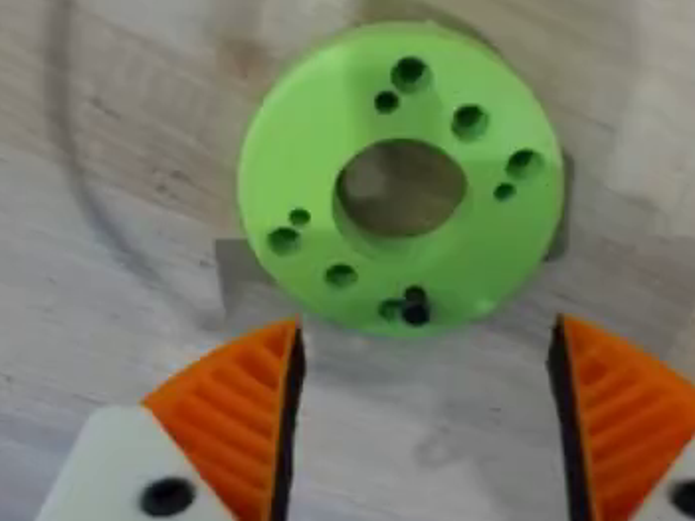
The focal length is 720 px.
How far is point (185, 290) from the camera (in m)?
0.233
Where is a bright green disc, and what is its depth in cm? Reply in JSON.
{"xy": [402, 82], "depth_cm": 18.3}
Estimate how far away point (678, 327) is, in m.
0.246
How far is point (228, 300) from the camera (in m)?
0.235
